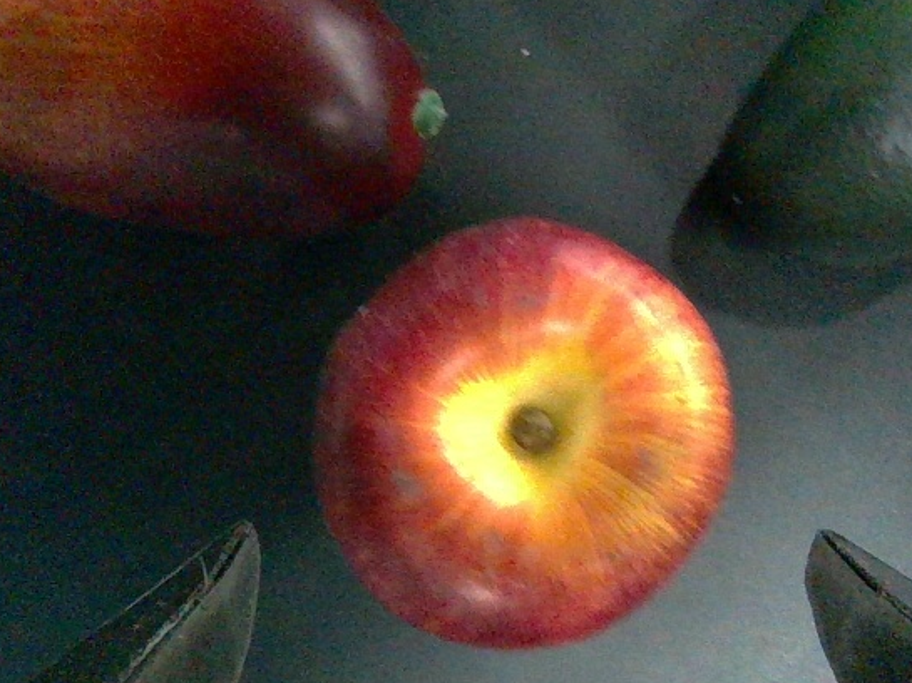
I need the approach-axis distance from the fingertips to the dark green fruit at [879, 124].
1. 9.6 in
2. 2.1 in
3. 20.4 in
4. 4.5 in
2.
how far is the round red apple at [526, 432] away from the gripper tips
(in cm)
1.9 cm
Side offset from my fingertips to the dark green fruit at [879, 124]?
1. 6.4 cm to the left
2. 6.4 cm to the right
2.
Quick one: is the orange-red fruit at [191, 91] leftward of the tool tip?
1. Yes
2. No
1.
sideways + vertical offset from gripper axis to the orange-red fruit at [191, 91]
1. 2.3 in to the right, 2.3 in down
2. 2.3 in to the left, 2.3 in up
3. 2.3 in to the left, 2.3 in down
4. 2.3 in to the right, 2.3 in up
2.
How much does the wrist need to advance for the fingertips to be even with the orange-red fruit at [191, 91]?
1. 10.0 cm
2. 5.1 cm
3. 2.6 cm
2.
